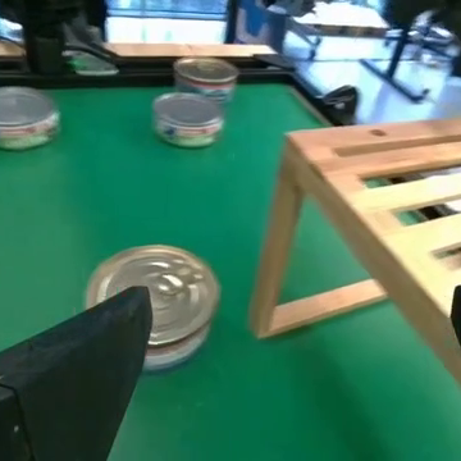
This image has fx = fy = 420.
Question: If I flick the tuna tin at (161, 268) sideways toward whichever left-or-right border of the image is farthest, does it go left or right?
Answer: right

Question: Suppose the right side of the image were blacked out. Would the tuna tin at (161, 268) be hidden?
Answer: no

